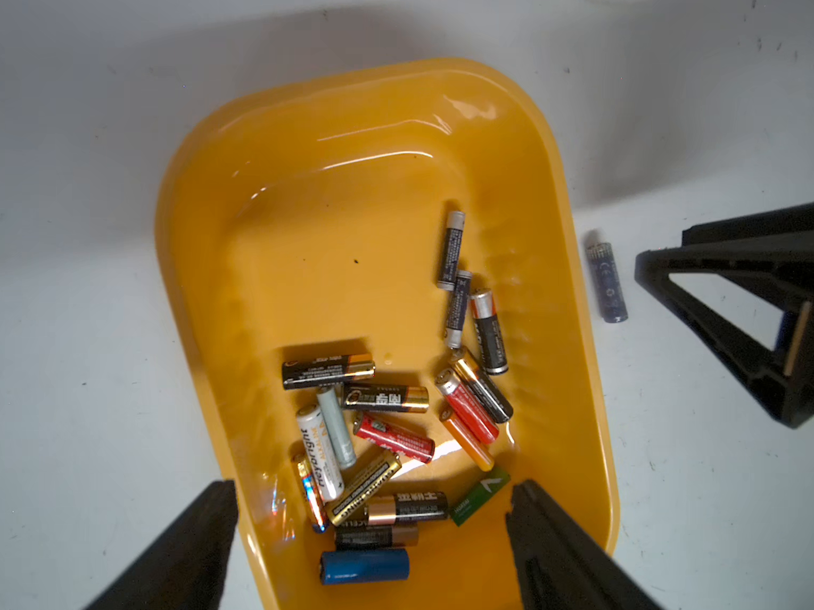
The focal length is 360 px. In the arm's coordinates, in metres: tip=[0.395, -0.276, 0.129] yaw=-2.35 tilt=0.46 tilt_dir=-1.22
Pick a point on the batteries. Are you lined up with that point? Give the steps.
Batteries: at (388, 438)
Where the gripper would land: (337, 383)
Gap right in the image ≈ 0.029 m
Gap up in the image ≈ -0.031 m
Image right, in the arm's axes = (cos(yaw), sin(yaw)) = (cos(-2.35), sin(-2.35)) = (-0.703, -0.711)
Image up, in the arm's axes = (-sin(yaw), cos(yaw)) = (0.711, -0.703)
Move = gap right · image right + gap up · image up = 0.029 · (-0.703, -0.711) + (-0.031) · (0.711, -0.703) = (-0.042, 0.001) m
Target = tip + move = (0.395, -0.276) + (-0.042, 0.001) = (0.353, -0.275) m
Distance to move = √((-0.042)² + 0.001²) = 0.042 m
Lined up (within 0.02 m)? 0.042 ≥ 0.02, so no
